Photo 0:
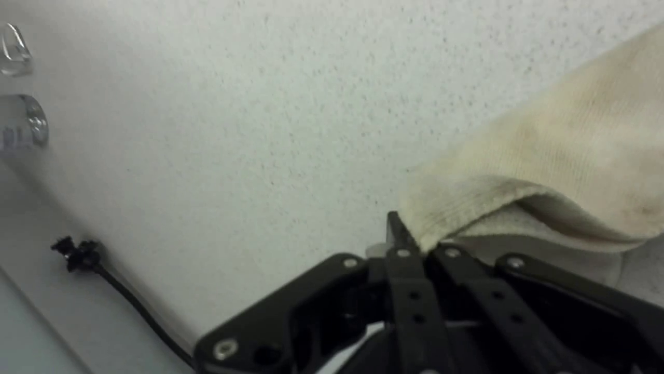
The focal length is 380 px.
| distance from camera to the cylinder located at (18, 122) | 0.539 meters |
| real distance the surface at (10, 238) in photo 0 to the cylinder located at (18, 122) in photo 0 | 0.172 meters |
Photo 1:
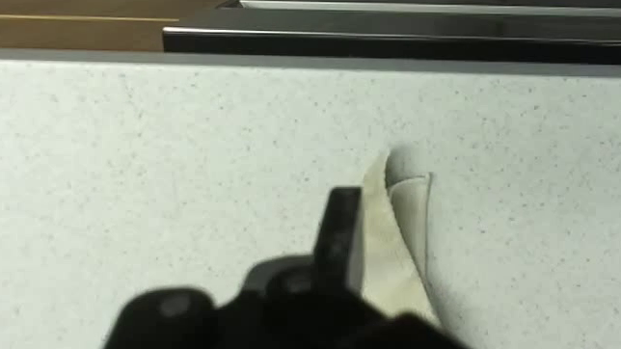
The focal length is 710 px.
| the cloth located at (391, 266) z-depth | 0.425 meters |
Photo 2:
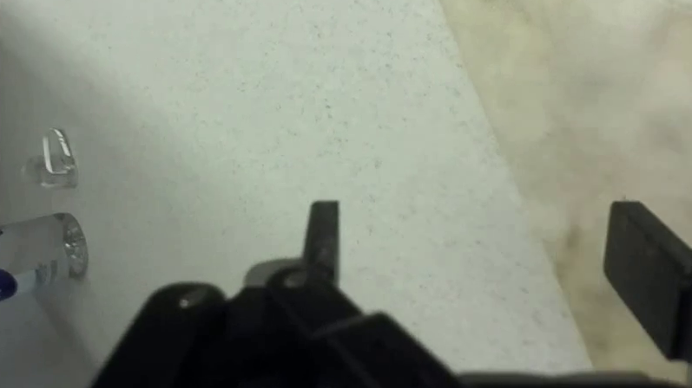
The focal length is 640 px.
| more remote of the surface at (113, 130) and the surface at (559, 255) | the surface at (113, 130) |
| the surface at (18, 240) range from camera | 0.649 meters |
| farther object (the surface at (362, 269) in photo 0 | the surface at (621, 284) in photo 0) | the surface at (621, 284) in photo 0 |
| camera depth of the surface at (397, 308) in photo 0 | 0.093 meters |
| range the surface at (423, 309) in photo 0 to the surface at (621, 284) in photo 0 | 0.213 meters |
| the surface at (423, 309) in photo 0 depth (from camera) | 0.093 meters |
